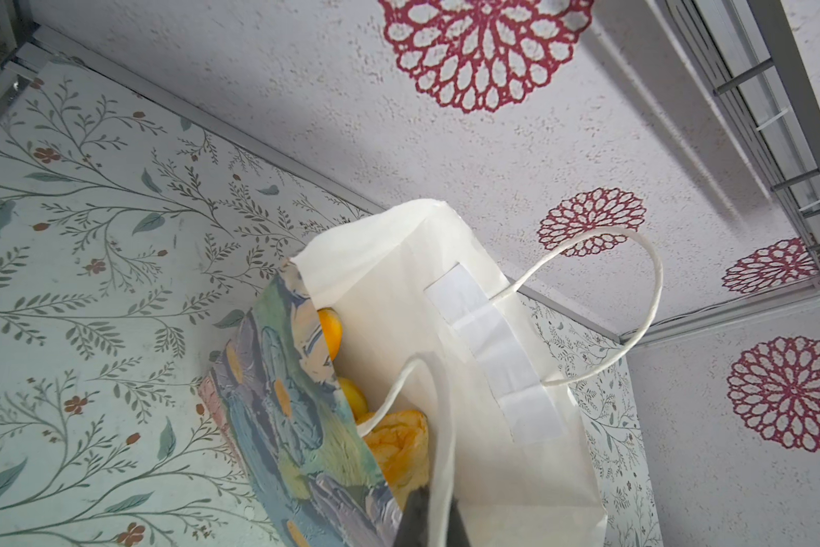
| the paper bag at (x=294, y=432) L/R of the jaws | left |
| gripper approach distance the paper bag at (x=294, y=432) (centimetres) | 7.9 |
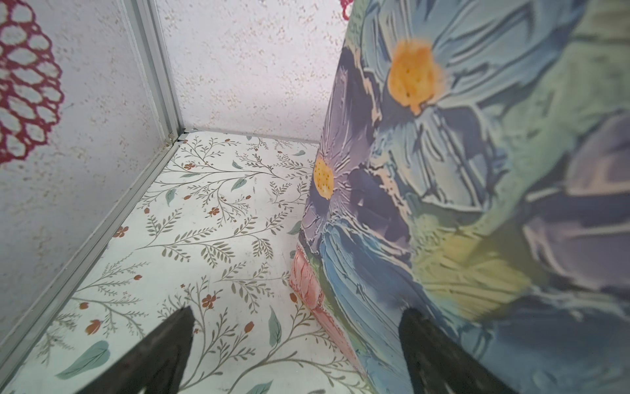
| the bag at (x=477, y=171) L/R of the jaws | right |
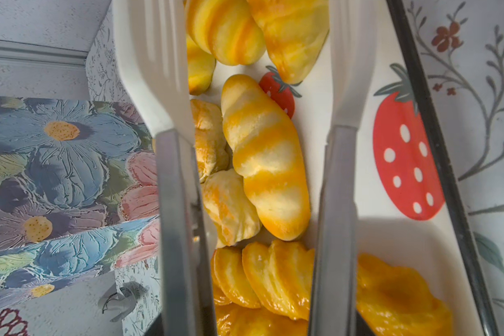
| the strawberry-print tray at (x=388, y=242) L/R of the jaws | right |
